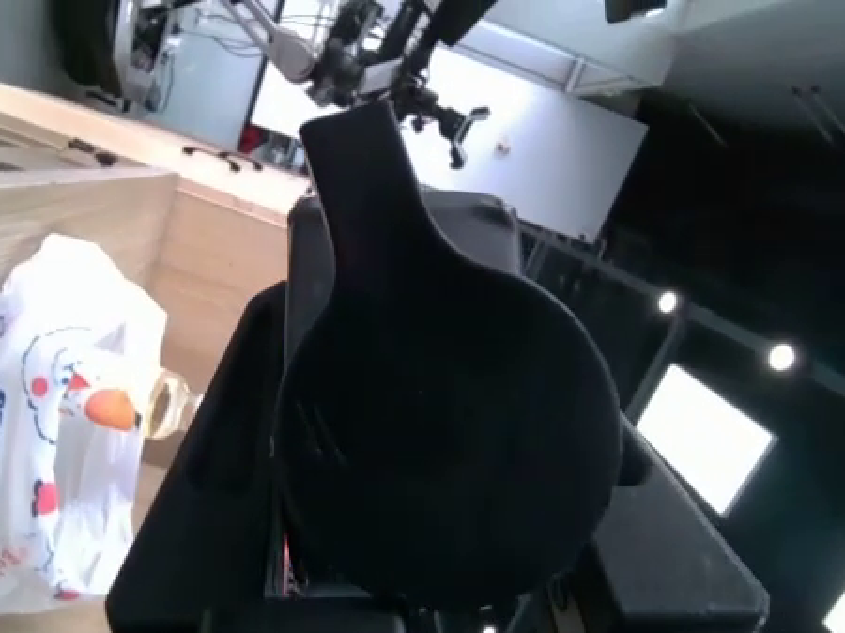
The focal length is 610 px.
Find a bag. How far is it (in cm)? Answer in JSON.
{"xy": [77, 322], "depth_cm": 46.3}
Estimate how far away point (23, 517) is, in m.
0.454
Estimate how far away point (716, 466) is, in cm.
325.3
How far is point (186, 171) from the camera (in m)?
0.965
